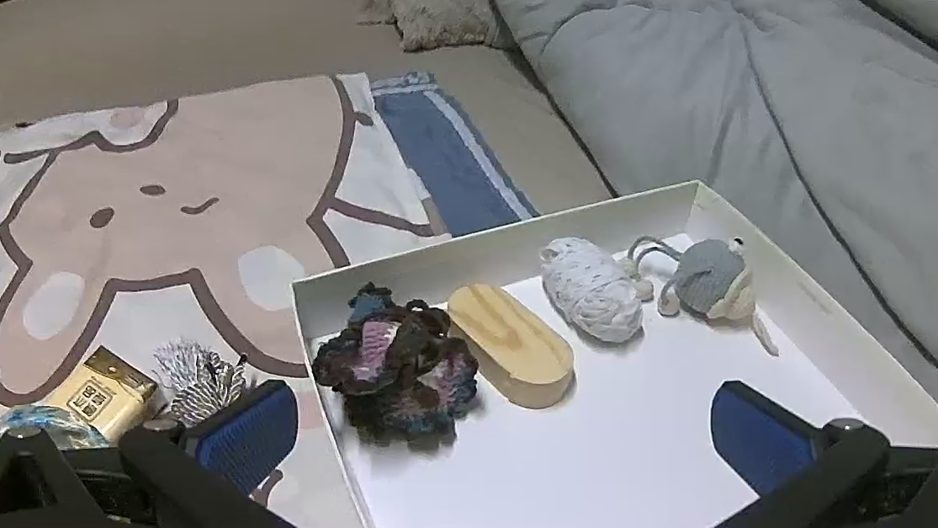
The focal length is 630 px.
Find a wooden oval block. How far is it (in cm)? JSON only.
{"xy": [511, 346], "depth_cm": 36.2}
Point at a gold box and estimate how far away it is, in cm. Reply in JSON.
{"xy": [103, 397], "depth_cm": 30.0}
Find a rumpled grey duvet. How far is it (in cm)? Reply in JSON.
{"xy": [759, 30], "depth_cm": 54.1}
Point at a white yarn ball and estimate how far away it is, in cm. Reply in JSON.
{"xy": [590, 291], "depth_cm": 38.4}
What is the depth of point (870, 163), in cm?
39.6
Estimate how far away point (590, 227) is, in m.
0.44
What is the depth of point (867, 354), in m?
0.35
